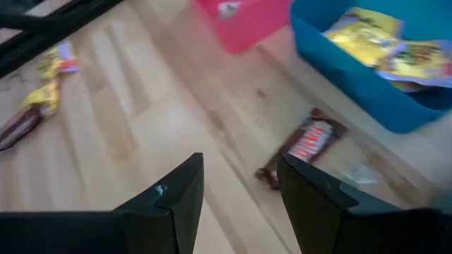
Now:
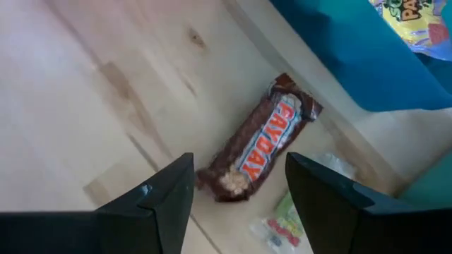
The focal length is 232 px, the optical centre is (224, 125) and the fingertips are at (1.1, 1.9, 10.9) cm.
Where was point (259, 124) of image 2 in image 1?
[296, 139]
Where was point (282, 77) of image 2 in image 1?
[315, 110]
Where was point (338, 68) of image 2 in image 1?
[363, 103]
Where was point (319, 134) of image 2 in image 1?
[353, 151]
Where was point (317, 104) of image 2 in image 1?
[343, 127]
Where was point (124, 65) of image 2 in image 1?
[220, 112]
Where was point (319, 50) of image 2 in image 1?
[347, 91]
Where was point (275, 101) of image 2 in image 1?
[309, 125]
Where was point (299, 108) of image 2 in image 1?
[329, 129]
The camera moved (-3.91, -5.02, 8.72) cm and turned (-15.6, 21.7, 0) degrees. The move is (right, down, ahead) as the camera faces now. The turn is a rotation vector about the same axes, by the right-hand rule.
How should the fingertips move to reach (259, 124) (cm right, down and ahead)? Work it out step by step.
Match in image 1: (296, 139)
Lens distortion: small
Corrected for the turn = (296, 139) rotated by (15.6, -21.7, 0) degrees = (206, 75)
Parallax in x = 206 − 259 = -53 px
Pixels from centre = 206 − 224 = -18 px
Depth = (focal length × move right − pixels from centre × move ahead) / parallax = (232 × (-3.91) − (-18) × 8.72) / (-53) = (-907.12 − (-156.96)) / (-53) = -750.16 / (-53) = 14.2 cm
Right of the camera = (x − centre x) × depth / focal length = (259 − 224) × 14.2 / 232 = 2.1 cm
Down from the camera = (y − centre y) × depth / focal length = (124 − 125) × 14.2 / 232 = -0.1 cm
From the fingertips = (right, down, depth) − fingertips = (2.1, -0.1, 14.2) − (1.1, 1.9, 10.9) = (1.0, -2.0, 3.3) cm
Is that point where the fingertips would close? no
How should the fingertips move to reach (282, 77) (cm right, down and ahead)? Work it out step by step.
Match in image 1: (315, 110)
Lens distortion: small
Corrected for the turn = (315, 110) rotated by (15.6, -21.7, 0) degrees = (225, 47)
Parallax in x = 225 − 282 = -57 px
Pixels from centre = 225 − 224 = 1 px
Depth = (focal length × move right − pixels from centre × move ahead) / parallax = (232 × (-3.91) − 1 × 8.72) / (-57) = (-907.12 − 8.72) / (-57) = -915.84 / (-57) = 16.1 cm
Right of the camera = (x − centre x) × depth / focal length = (282 − 224) × 16.1 / 232 = 4.0 cm
Down from the camera = (y − centre y) × depth / focal length = (77 − 125) × 16.1 / 232 = -3.3 cm
From the fingertips = (right, down, depth) − fingertips = (4.0, -3.3, 16.1) − (1.1, 1.9, 10.9) = (2.9, -5.2, 5.2) cm
Is that point where the fingertips would close? no
